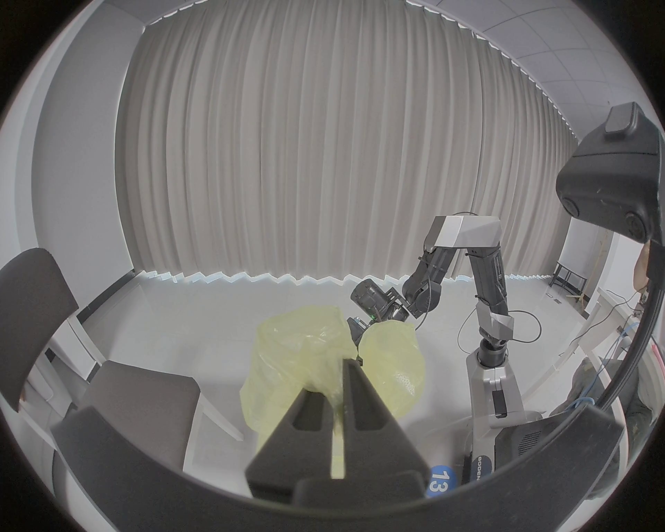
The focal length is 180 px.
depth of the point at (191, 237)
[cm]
around 130.1 centimeters
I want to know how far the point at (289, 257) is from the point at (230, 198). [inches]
around 26.7 inches
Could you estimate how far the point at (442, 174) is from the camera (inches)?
around 47.6 inches
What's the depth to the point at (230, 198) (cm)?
around 123.1 centimeters
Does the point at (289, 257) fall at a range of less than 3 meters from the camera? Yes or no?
yes
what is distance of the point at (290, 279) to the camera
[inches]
around 62.0 inches
